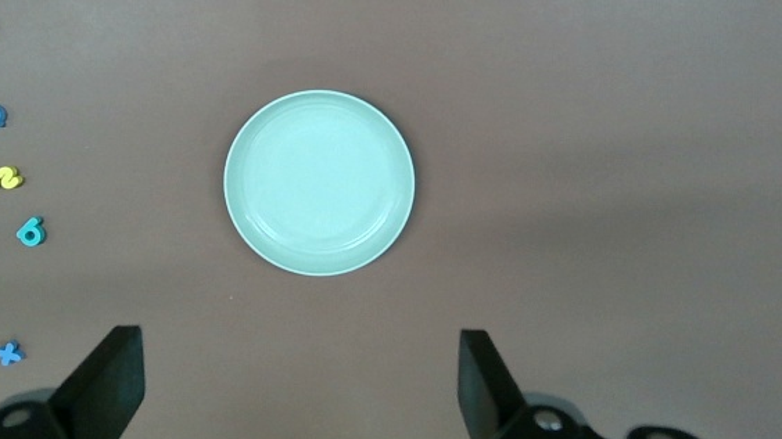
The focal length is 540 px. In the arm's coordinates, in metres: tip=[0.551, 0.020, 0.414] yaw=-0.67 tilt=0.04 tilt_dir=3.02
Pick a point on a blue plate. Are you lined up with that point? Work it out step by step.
Blue plate: pixel (318, 171)
Where the gripper would land: (341, 149)
Gap right in the picture ≈ -0.025 m
Gap up in the picture ≈ -0.023 m
Picture right, in the arm's axes = (cos(yaw), sin(yaw)) = (cos(-0.67), sin(-0.67)) = (0.784, -0.621)
Picture up, in the arm's axes = (-sin(yaw), cos(yaw)) = (0.621, 0.784)
Move = gap right × picture right + gap up × picture up = -0.025 × (0.784, -0.621) + (-0.023) × (0.621, 0.784) = (-0.034, -0.003) m
New position = tip + move = (0.551, 0.020) + (-0.034, -0.003) = (0.517, 0.017) m
Distance to move = √((-0.034)² + (-0.003)²) = 0.034 m
Lined up (within 0.02 m)? 0.034 ≥ 0.02, so no
